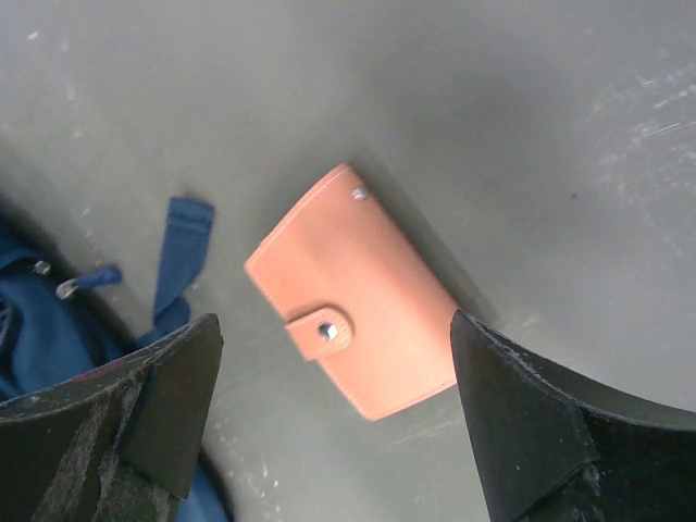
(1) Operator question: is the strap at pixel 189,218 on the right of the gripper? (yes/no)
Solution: no
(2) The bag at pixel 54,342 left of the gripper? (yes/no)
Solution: yes
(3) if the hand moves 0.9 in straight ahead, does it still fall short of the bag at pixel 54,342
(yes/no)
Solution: yes
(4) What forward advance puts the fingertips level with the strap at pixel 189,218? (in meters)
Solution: 0.093
